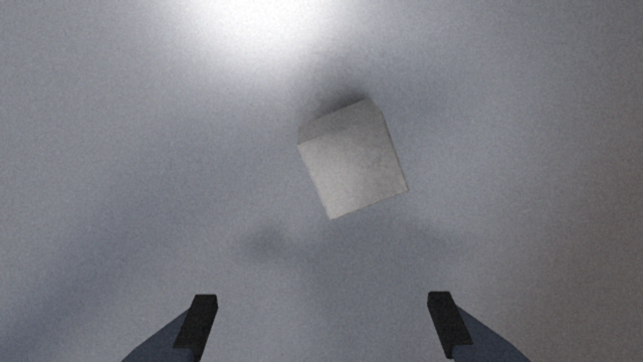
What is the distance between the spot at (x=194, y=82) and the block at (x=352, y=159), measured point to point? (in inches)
4.2 in
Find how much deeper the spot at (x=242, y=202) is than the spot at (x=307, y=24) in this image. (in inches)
1.5 in
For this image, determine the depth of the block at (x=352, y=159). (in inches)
8.4 in
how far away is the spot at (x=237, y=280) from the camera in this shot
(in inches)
11.5 in
